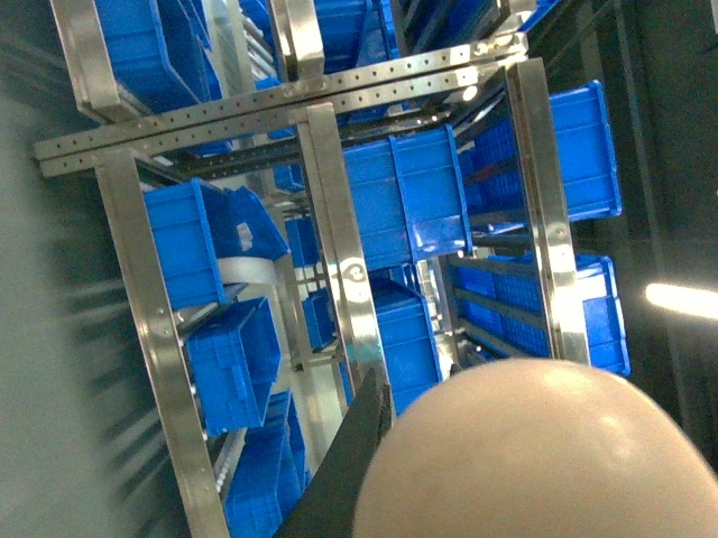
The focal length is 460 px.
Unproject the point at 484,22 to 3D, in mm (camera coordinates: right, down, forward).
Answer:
(304, -682, 1190)

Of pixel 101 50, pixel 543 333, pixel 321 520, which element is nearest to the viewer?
pixel 321 520

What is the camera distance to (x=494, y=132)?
1347mm

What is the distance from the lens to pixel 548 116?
1094 millimetres

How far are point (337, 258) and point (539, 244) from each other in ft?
1.71

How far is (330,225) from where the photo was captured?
1168mm

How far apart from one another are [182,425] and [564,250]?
111.7cm

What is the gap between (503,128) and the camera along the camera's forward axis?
4.198ft

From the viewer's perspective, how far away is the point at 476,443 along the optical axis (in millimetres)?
67

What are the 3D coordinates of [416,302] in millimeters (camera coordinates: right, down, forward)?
(126, 57, 1194)

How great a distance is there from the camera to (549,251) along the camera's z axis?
3.793ft

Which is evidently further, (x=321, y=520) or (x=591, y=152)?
(x=591, y=152)

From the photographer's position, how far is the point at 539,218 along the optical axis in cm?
115.4

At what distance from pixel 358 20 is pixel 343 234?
0.56 m

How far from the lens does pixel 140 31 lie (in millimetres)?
1120

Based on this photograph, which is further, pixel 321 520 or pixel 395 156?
pixel 395 156

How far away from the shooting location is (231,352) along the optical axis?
1320 millimetres

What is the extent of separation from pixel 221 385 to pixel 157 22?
0.98 metres

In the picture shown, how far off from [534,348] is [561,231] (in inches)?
17.30

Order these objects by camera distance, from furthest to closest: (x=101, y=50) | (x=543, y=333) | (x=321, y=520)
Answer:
(x=543, y=333), (x=101, y=50), (x=321, y=520)

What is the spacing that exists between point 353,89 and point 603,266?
0.83 m

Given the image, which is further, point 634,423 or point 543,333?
point 543,333

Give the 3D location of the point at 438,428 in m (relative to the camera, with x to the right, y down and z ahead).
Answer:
(0.011, 0.023, 0.072)
